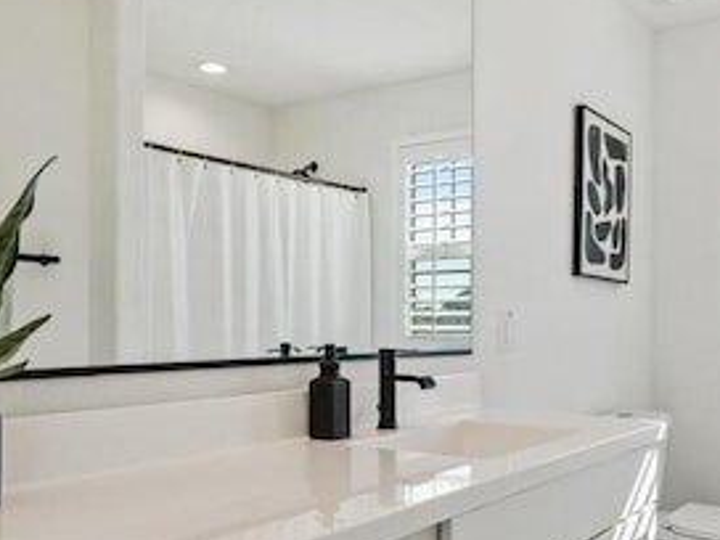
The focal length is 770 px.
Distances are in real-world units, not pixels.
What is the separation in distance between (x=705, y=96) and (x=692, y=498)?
1.65 m

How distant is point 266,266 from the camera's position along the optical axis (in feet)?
5.17

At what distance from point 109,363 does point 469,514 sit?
623 millimetres

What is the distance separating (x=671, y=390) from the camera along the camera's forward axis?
3.03 m

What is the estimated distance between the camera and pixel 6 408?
1.16m

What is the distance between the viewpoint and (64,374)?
4.02ft

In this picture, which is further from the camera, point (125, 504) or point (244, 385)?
point (244, 385)

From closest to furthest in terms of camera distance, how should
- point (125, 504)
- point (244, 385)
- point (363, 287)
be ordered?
1. point (125, 504)
2. point (244, 385)
3. point (363, 287)

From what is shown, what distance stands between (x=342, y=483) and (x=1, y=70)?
0.77 meters

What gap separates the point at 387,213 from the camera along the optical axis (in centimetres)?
182

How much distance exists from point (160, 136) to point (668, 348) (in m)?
2.38

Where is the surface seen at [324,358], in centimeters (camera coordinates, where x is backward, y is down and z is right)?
(-159, 19, -7)

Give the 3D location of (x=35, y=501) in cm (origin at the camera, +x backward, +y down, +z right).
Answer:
(-105, 30, -41)

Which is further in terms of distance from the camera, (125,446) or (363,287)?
(363,287)

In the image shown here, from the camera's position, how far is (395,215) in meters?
1.84

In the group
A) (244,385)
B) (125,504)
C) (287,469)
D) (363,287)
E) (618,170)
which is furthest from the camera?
(618,170)

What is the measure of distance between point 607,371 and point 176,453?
1.85m

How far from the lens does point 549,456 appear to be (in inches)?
49.6

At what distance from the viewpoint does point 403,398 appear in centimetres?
174

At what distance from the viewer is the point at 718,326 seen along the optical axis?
293 centimetres

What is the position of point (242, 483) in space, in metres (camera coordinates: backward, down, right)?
(-1.14, 0.32, -0.17)

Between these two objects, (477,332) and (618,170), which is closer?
(477,332)

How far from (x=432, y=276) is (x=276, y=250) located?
46 cm
